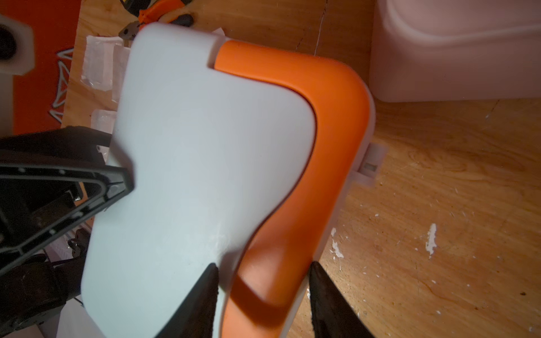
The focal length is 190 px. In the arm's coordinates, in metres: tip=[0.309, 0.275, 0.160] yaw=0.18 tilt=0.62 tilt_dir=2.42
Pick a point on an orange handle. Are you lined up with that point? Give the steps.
Orange handle: pixel (330, 140)
Where the gripper would land if it went straight down: (266, 273)
Offset right in the picture ≈ 0.031 m
Offset up in the picture ≈ 0.060 m
Picture right, in the arm's axes = (cos(yaw), sin(yaw)) = (cos(0.18), sin(0.18)) = (0.984, 0.179)
Picture up, in the arm's axes = (-sin(yaw), cos(yaw)) = (-0.179, 0.984)
Move = offset right × picture right + offset up × picture up = 0.031 × (0.984, 0.179) + 0.060 × (-0.179, 0.984) = (0.020, 0.065) m
Target = tip + move = (0.309, 0.275) + (0.020, 0.065) = (0.329, 0.340) m
Distance to move = √(0.020² + 0.065²) = 0.068 m
Lined up (within 0.02 m)? 0.068 ≥ 0.02, so no
